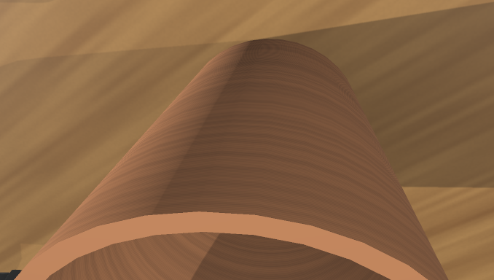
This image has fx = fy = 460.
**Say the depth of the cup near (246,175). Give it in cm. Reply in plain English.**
Roughly 5.6 centimeters from the viewpoint.

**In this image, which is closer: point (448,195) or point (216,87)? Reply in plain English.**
Should be point (216,87).

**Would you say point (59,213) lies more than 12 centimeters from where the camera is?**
Yep.

